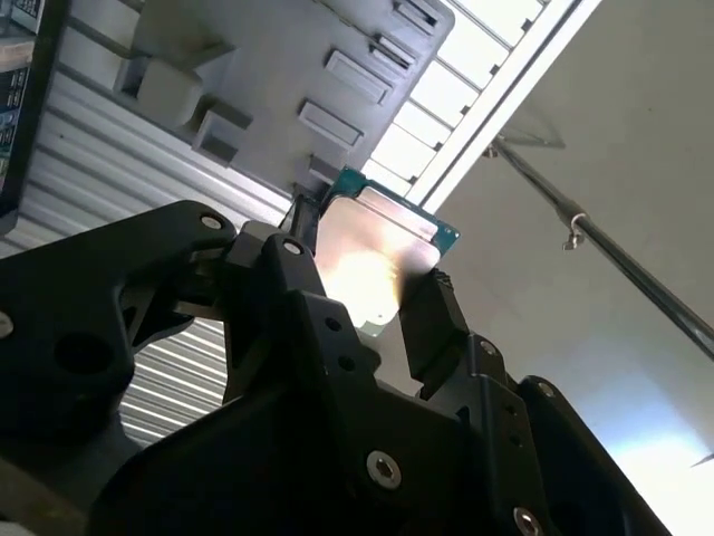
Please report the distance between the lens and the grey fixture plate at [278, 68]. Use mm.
Approx. 370mm

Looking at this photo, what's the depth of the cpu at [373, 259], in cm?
Approx. 14.5cm

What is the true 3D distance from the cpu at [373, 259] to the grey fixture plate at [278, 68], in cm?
Approx. 28.8cm

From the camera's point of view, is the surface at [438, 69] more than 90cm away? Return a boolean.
False

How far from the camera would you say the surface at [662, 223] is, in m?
Approx. 1.421m

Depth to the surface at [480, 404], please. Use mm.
Approx. 89mm

